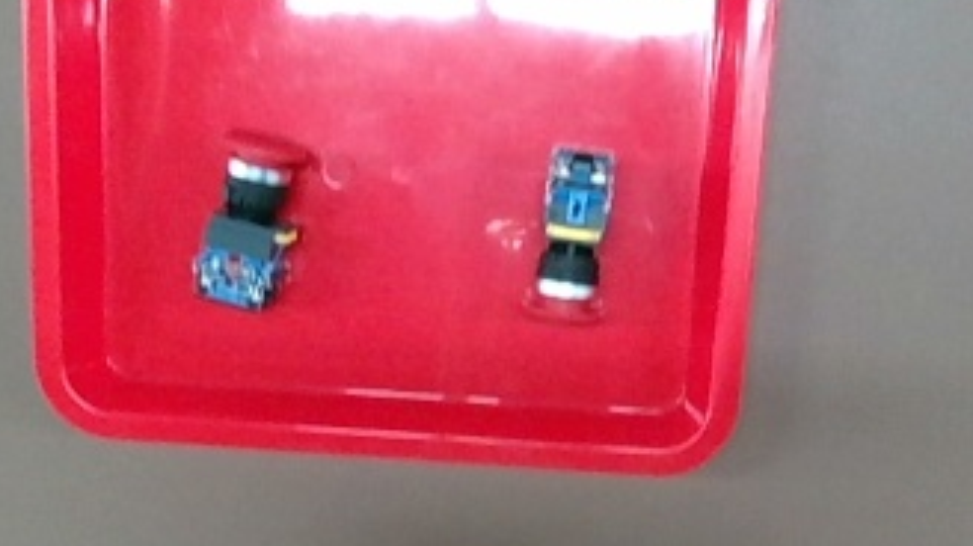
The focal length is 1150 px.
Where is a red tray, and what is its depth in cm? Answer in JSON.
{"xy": [431, 28], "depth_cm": 53.2}
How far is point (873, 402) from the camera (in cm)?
56.6
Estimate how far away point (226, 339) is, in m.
0.565
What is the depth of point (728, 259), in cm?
52.6
